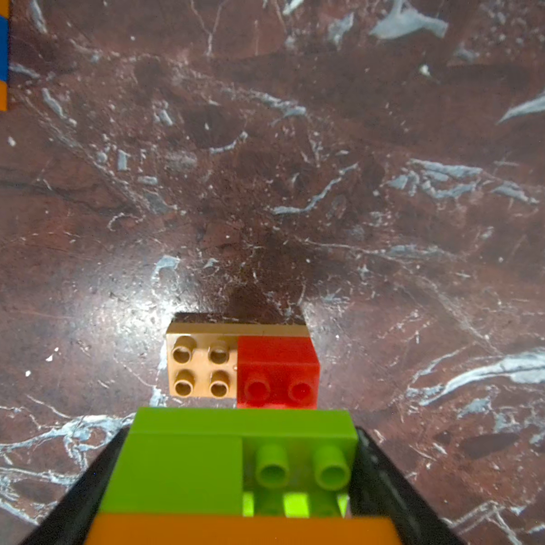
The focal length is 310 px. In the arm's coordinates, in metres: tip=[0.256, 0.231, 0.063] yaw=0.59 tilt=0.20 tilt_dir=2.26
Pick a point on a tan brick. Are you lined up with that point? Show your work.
Tan brick: pixel (200, 368)
Spot straight below the gripper: (240, 442)
Error right in the image ≈ -0.019 m
Error up in the image ≈ -0.004 m
Image right, in the arm's axes = (cos(yaw), sin(yaw)) = (cos(0.59), sin(0.59)) = (0.831, 0.556)
Image up, in the arm's axes = (-sin(yaw), cos(yaw)) = (-0.556, 0.831)
Move = error right * image right + error up * image up = -0.019 * (0.831, 0.556) + (-0.004) * (-0.556, 0.831) = (-0.014, -0.014) m
Target = tip + move = (0.256, 0.231) + (-0.014, -0.014) = (0.242, 0.217) m
Length of the move = sqrt((-0.014)^2 + (-0.014)^2) = 0.01980 m
Lined up (within 0.02 m)? 0.01980 < 0.02, so yes
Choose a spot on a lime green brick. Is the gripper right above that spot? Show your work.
Lime green brick: pixel (235, 462)
Spot straight below the gripper: (240, 442)
Error right in the image ≈ -0.001 m
Error up in the image ≈ 0.009 m, after correcting for the viewing angle (in raw pixels, the point is below the landing spot)
Image right, in the arm's axes = (cos(yaw), sin(yaw)) = (cos(0.59), sin(0.59)) = (0.831, 0.556)
Image up, in the arm's axes = (-sin(yaw), cos(yaw)) = (-0.556, 0.831)
Move = error right * image right + error up * image up = -0.001 * (0.831, 0.556) + 0.009 * (-0.556, 0.831) = (-0.006, 0.007) m
Target = tip + move = (0.256, 0.231) + (-0.006, 0.007) = (0.250, 0.238) m
Length of the move = sqrt((-0.006)^2 + 0.007^2) = 0.009 m
Lined up (within 0.02 m)? 0.009 < 0.02, so yes
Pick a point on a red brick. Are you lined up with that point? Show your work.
Red brick: pixel (277, 373)
Spot straight below the gripper: (240, 442)
Error right in the image ≈ 0.014 m
Error up in the image ≈ 0.008 m
Image right, in the arm's axes = (cos(yaw), sin(yaw)) = (cos(0.59), sin(0.59)) = (0.831, 0.556)
Image up, in the arm's axes = (-sin(yaw), cos(yaw)) = (-0.556, 0.831)
Move = error right * image right + error up * image up = 0.014 * (0.831, 0.556) + 0.008 * (-0.556, 0.831) = (0.007, 0.014) m
Target = tip + move = (0.256, 0.231) + (0.007, 0.014) = (0.263, 0.245) m
Length of the move = sqrt(0.007^2 + 0.014^2) = 0.016 m
Lined up (within 0.02 m)? 0.016 < 0.02, so yes
